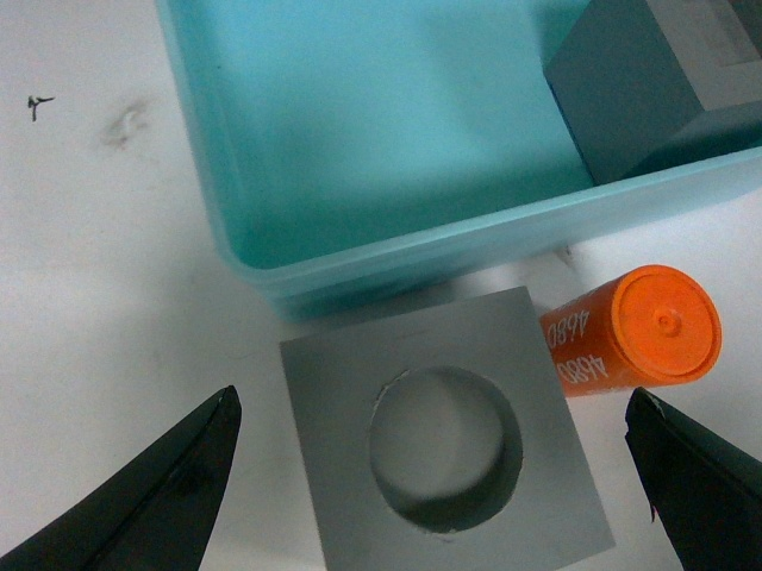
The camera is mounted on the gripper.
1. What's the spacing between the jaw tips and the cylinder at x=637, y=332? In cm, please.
About 10.7 cm from the cylinder at x=637, y=332.
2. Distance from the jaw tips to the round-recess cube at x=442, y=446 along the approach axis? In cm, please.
2.9 cm.
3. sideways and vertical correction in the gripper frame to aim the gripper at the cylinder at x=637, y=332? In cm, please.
To center the cylinder at x=637, y=332 on the tool axis, the gripper moves 8.3 cm right and 2.8 cm down.
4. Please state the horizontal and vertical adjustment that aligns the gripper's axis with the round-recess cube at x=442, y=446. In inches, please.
The gripper should go 0.4 in right and 1.9 in down.
